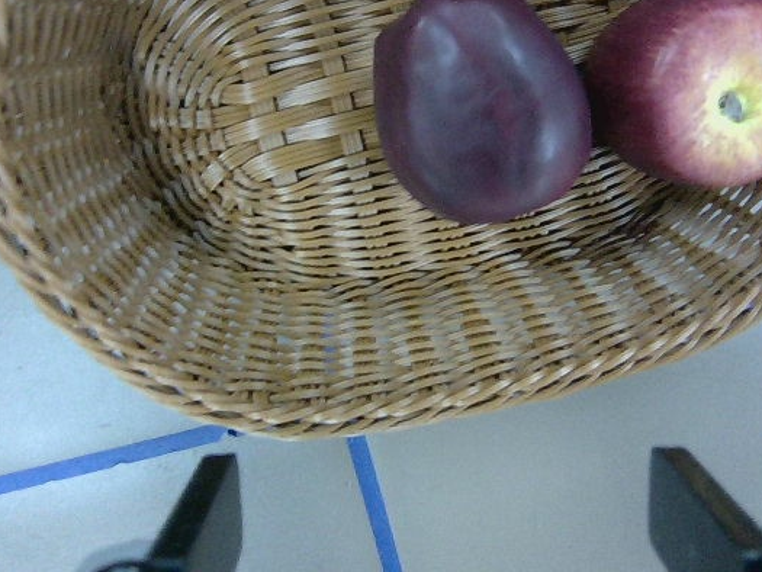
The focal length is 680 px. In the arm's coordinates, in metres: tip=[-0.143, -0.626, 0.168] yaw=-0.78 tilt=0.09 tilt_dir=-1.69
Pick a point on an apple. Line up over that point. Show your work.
Apple: pixel (704, 74)
Where the gripper would land: (399, 293)
Offset right in the image ≈ 0.103 m
Offset up in the image ≈ 0.092 m
Image right, in the arm's axes = (cos(yaw), sin(yaw)) = (cos(-0.78), sin(-0.78)) = (0.711, -0.703)
Image up, in the arm's axes = (-sin(yaw), cos(yaw)) = (0.703, 0.711)
Move = offset right × image right + offset up × image up = 0.103 × (0.711, -0.703) + 0.092 × (0.703, 0.711) = (0.138, -0.007) m
Goal = tip + move = (-0.143, -0.626) + (0.138, -0.007) = (-0.005, -0.633) m
Distance to move = √(0.138² + (-0.007)²) = 0.138 m
Lined up to begin with (within 0.02 m)? 0.138 ≥ 0.02, so no
